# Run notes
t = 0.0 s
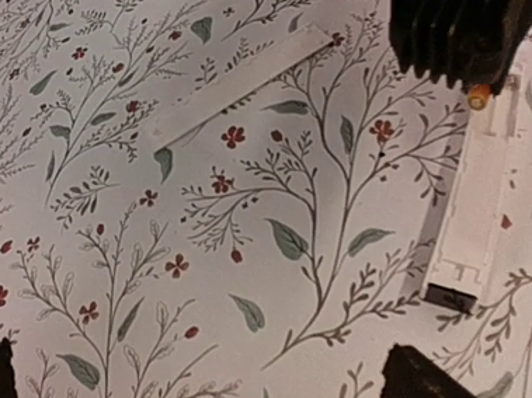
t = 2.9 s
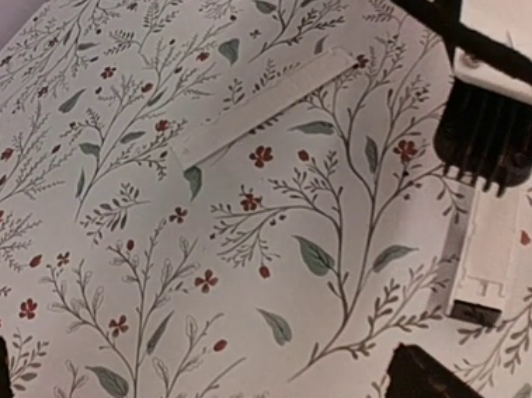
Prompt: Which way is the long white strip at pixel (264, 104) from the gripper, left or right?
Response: right

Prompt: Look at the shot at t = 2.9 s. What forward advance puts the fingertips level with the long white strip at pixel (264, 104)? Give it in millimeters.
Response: 259

